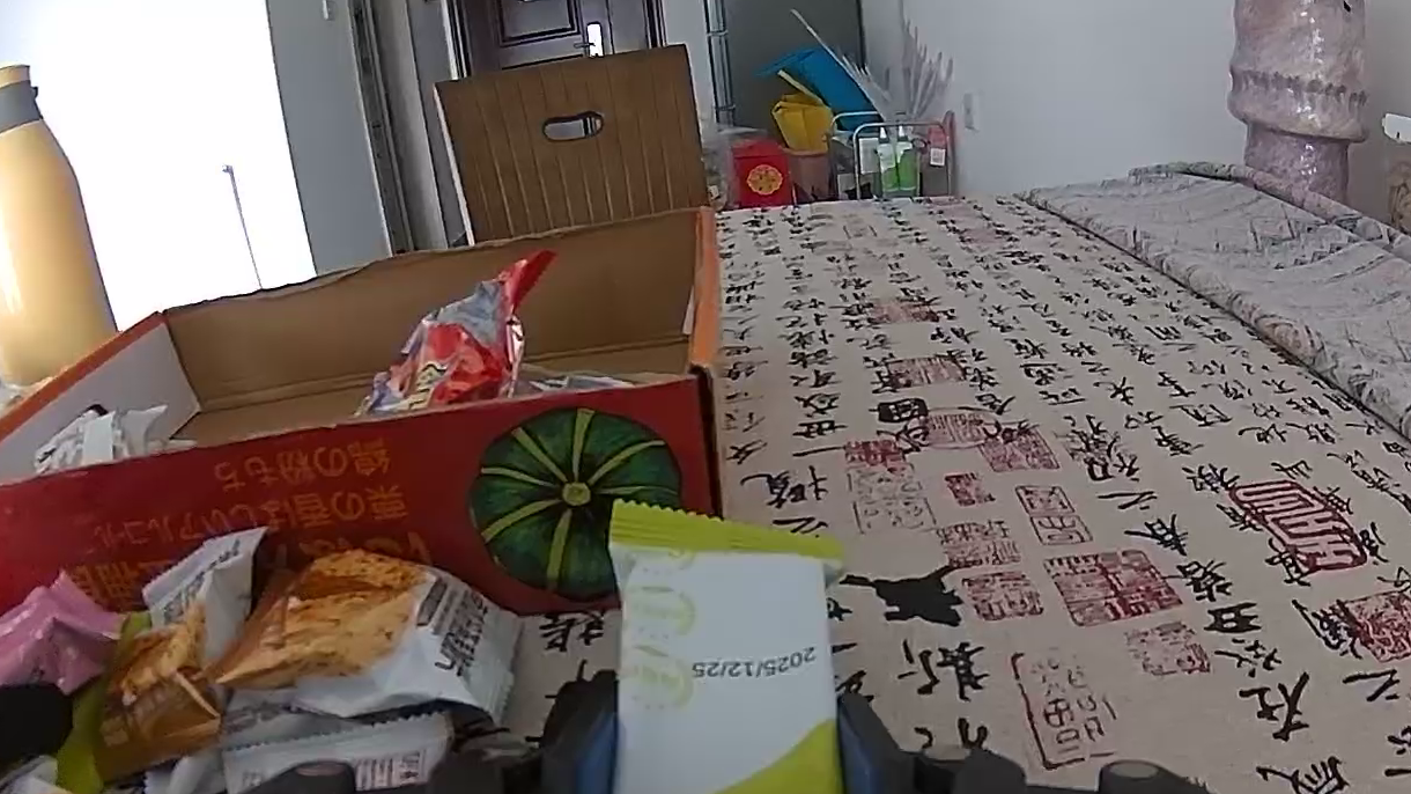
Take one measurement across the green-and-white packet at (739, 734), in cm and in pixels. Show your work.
Real size ≈ 3.1 cm
Opposite edges: (618, 726), (838, 741)
Size in the image = √((838 - 618)² + (741 - 726)²) = 221 px
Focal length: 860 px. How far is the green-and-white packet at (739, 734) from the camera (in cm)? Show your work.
Distance = focal length × real size / size in the image = 860 × 3.1 / 221 = 12.1 cm
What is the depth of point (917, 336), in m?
0.425
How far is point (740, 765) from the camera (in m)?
0.114
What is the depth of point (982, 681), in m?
0.207
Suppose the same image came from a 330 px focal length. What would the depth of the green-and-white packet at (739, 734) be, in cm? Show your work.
Distance = focal length × real size / size in the image = 330 × 3.1 / 221 = 4.6 cm
